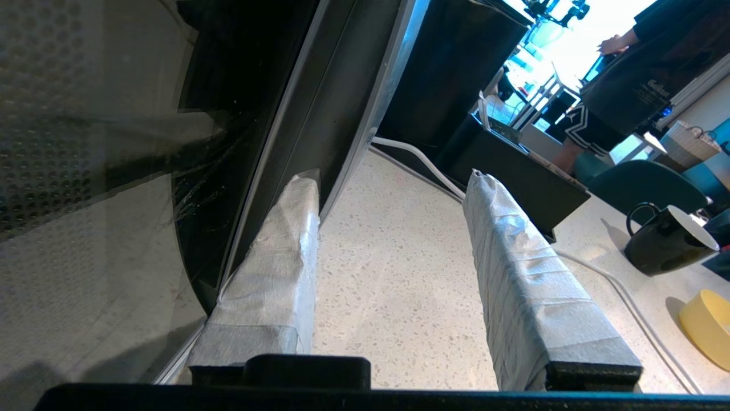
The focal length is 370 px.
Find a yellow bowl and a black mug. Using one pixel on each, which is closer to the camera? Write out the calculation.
Yellow bowl: pixel (708, 325), depth: about 50.0 cm
Black mug: pixel (666, 240), depth: about 56.1 cm
Compare the depths: 50.0 < 56.1
Answer: yellow bowl
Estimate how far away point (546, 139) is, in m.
2.21
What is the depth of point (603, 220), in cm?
66.5
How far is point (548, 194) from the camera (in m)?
0.46
